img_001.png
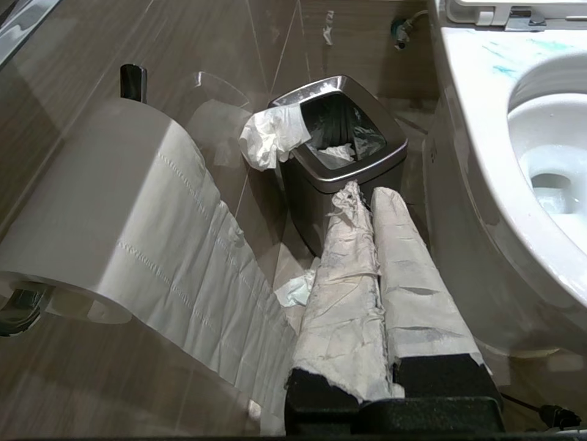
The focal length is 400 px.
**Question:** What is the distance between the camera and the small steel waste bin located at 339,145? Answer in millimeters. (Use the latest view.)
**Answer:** Close to 800 mm.

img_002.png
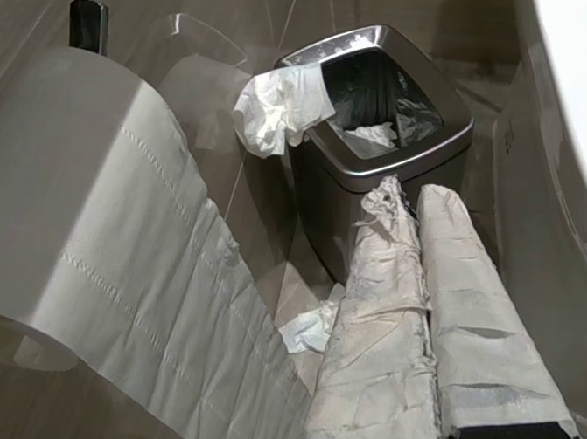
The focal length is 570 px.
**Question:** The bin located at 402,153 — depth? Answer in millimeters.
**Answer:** The bin located at 402,153 sits about 602 mm away.

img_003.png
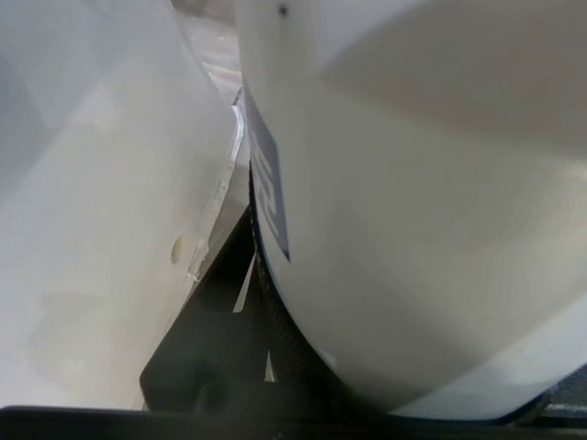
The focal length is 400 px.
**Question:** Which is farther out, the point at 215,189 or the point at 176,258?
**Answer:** The point at 215,189 lies farther out.

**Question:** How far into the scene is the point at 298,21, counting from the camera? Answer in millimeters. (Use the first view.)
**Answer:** 910 mm.

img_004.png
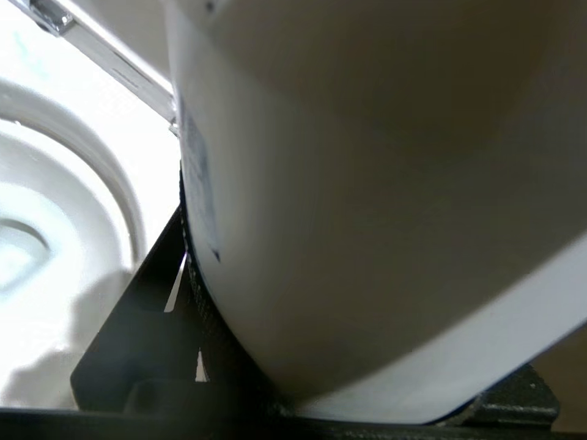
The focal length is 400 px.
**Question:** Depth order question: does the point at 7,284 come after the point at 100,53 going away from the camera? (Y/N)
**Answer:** Y

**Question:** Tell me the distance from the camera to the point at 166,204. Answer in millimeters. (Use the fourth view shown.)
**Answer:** That's 336 mm.

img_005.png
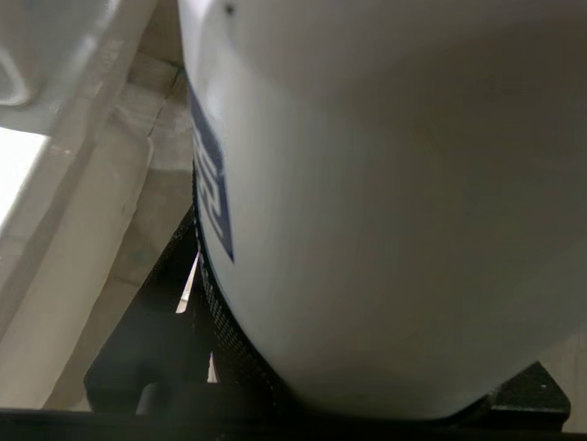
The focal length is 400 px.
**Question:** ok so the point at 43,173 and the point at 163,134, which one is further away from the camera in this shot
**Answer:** The point at 163,134.

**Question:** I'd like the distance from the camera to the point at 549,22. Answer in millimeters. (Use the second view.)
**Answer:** 507 mm from the camera.

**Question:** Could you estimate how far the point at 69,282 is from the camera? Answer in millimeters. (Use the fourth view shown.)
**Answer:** 389 mm.

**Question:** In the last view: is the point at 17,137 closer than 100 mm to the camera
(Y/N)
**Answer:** N

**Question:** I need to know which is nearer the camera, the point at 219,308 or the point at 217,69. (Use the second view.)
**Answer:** The point at 219,308 is closest.

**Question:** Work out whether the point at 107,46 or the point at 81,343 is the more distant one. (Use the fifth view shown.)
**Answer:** The point at 81,343 is deeper.

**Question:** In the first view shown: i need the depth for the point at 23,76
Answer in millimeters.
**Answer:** The depth is 244 mm.

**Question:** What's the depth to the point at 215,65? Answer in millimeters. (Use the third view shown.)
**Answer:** 345 mm.

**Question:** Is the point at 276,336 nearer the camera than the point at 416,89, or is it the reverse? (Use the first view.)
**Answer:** The point at 276,336, by the look of it.

